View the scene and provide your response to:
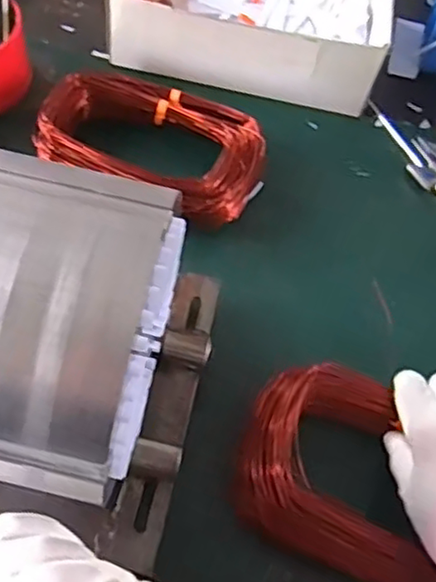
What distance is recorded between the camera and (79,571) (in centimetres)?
29.0

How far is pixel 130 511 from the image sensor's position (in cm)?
37.7

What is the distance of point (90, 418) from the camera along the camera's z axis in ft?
0.835

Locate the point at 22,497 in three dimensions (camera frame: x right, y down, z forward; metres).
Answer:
(-0.115, 0.121, 0.374)

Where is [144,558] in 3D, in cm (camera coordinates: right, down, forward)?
(-4.2, 15.0, 36.2)

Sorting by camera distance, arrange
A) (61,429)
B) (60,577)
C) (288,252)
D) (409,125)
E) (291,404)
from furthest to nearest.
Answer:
1. (409,125)
2. (288,252)
3. (291,404)
4. (60,577)
5. (61,429)

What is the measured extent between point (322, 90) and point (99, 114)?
7.75 inches

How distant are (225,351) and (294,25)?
32.2 cm

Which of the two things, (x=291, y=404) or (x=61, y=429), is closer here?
(x=61, y=429)

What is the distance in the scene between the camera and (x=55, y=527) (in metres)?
0.318

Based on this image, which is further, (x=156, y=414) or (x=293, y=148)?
(x=293, y=148)

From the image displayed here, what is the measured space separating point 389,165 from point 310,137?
7.4 centimetres

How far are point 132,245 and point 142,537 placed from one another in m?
0.195

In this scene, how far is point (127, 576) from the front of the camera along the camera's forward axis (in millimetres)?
299

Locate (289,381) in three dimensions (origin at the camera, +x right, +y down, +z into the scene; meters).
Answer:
(0.046, 0.059, 0.425)

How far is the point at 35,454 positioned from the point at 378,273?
34.5 cm

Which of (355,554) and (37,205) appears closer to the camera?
(37,205)

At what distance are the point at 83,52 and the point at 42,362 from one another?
44.9 centimetres

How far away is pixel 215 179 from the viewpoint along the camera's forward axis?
0.488 meters

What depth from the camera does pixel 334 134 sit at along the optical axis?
0.580 metres

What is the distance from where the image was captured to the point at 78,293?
24.9 centimetres

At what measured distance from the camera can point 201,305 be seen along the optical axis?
0.448m

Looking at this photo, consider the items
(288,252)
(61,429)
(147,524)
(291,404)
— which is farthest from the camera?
(288,252)
